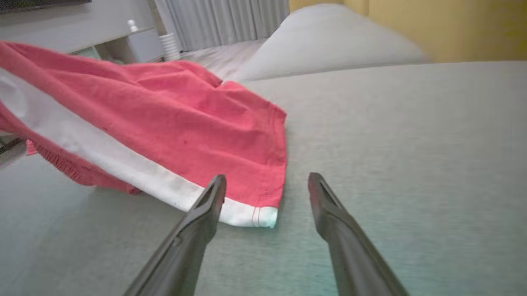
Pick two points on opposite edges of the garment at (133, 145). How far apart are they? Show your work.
Actual span ≈ 14.5 cm
Endpoints: (122, 190), (156, 63)
Span in the image = √((156 - 122)² + (190 - 63)²) = 131 px
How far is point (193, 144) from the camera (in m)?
0.187
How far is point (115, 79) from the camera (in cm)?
20.6
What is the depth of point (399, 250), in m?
0.128
